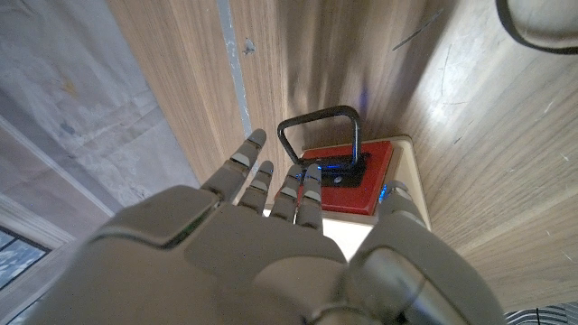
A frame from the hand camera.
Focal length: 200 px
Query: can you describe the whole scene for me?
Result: a grey robotic hand stretches out over a wood-grain surface that has some scratches and a strip of greyish tape on it. just past the fingers is a red piece on a pale base, with a black loop that looks like a handle. a grey floor is visible off to the left.
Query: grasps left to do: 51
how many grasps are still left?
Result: 51 grasps
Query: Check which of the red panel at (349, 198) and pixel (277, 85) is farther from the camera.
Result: pixel (277, 85)
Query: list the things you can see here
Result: a robot hand, a wooden surface, a red piece on a pale base, a black loop, a strip of tape and a grey floor.
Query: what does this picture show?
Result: a grey robot hand is reaching over a wooden surface towards a red and white object with a black handle-like loop.
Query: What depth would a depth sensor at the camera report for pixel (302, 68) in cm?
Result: 22.4
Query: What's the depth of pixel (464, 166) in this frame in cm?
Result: 20.1
